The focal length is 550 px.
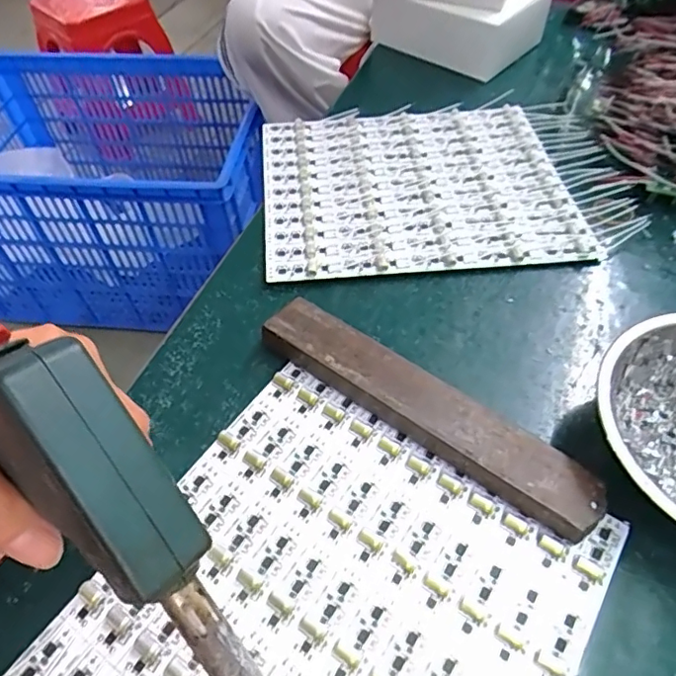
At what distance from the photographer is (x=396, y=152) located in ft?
1.522

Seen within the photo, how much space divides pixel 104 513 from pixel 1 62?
153.2 centimetres

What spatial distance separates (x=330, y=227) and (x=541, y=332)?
165 mm

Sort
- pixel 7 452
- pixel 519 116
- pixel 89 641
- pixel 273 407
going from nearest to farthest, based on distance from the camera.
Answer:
pixel 7 452 < pixel 89 641 < pixel 273 407 < pixel 519 116

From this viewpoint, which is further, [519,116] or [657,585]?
[519,116]

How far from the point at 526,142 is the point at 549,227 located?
105mm

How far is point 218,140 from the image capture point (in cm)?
132.9

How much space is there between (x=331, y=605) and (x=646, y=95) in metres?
0.385

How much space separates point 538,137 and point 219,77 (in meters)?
0.909

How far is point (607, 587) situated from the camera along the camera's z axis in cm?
25.2

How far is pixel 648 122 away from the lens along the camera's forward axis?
0.394 m

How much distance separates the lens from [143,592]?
15.7 centimetres

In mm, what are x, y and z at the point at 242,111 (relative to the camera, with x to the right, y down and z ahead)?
(-208, -494, 1204)

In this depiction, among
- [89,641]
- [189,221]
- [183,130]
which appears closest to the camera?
[89,641]

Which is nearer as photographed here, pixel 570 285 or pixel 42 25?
pixel 570 285

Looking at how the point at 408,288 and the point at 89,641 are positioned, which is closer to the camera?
the point at 89,641

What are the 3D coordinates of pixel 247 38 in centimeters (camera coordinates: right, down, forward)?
(-15.2, -50.3, 92.7)

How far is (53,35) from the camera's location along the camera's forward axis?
156.4 centimetres

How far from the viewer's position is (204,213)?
1.006 meters

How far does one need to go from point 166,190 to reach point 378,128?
59.3 centimetres

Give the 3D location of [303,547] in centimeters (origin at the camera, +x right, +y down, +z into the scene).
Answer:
(-1.6, 10.1, 26.6)

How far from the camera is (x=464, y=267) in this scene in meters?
0.377

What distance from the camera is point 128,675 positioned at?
23.4 cm
